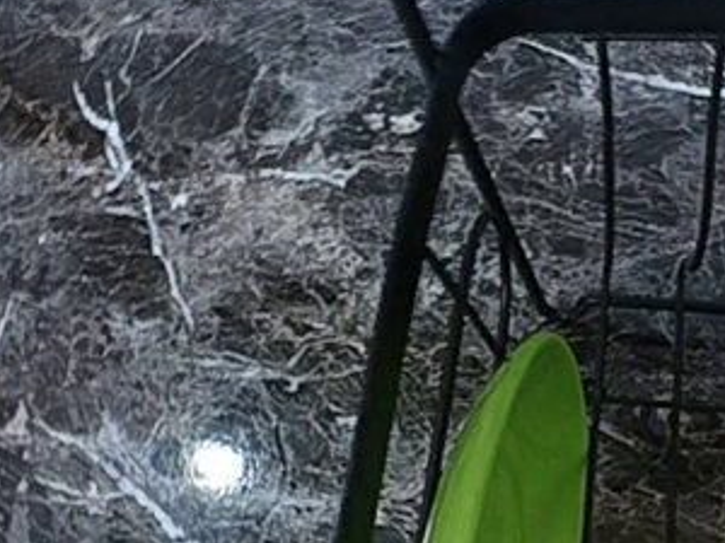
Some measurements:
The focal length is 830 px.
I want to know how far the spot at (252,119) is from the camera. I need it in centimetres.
Close to 37.9 centimetres.

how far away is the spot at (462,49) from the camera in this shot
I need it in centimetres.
Looks like 17.2 centimetres.

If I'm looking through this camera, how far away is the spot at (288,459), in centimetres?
Close to 31.1 centimetres.

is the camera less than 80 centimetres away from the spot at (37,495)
Yes

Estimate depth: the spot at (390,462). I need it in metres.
The depth is 0.299 metres.

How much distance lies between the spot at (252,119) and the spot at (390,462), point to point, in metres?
That's roughly 0.172 metres.

